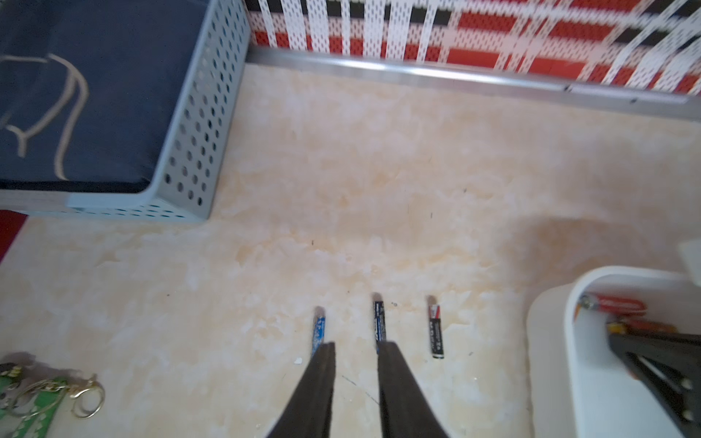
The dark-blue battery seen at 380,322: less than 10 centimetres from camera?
No.
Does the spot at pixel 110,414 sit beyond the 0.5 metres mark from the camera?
No.
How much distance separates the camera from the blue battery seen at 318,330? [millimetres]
226
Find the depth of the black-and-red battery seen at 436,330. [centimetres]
22.5
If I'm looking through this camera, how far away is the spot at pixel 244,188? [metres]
0.279
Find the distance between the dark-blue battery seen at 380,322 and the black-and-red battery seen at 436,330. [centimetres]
5.1
